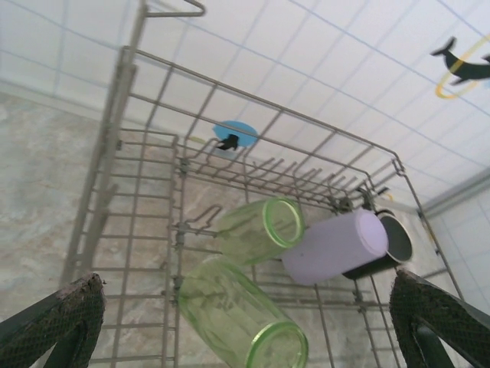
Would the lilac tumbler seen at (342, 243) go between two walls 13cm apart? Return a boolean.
True
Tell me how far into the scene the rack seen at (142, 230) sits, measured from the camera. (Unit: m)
~0.410m
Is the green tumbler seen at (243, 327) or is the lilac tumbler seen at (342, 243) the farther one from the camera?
The lilac tumbler
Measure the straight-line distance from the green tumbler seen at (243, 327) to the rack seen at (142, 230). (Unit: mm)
~219mm
